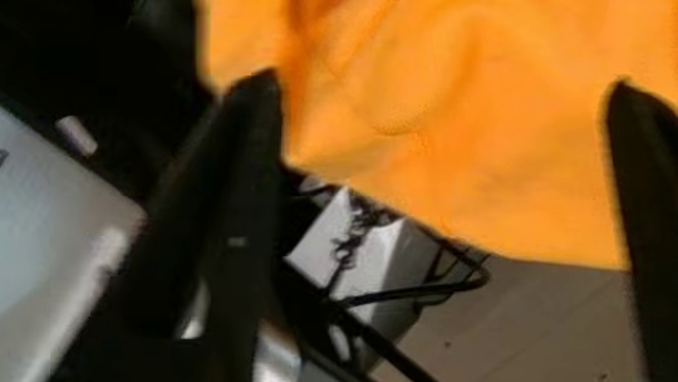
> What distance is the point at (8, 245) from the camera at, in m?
0.315 m
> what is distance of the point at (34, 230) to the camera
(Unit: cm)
32.7 cm
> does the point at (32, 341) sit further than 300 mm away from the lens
yes
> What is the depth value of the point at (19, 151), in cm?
34.8 cm
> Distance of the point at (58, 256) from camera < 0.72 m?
yes
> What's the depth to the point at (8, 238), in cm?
31.7 cm
